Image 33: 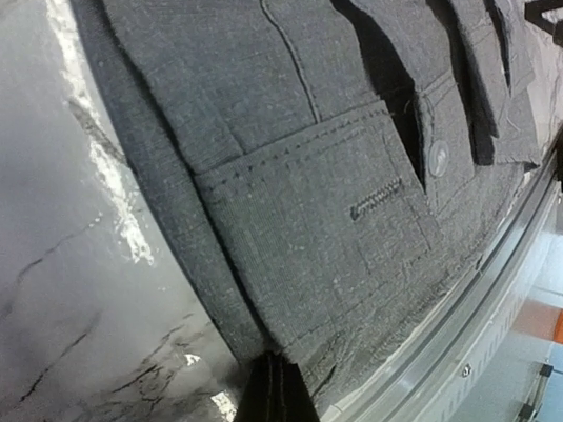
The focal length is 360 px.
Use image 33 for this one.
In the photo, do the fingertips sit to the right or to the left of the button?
left
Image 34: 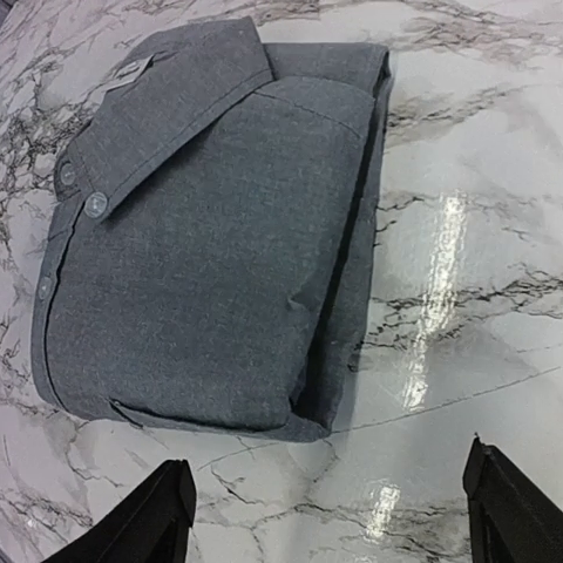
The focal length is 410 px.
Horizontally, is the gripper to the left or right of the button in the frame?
right
